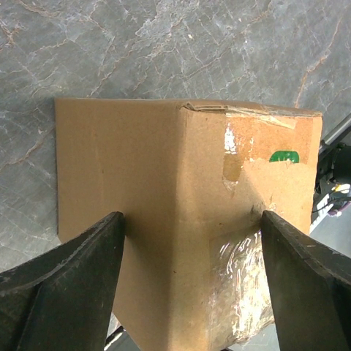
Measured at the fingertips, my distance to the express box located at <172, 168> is 4 cm.
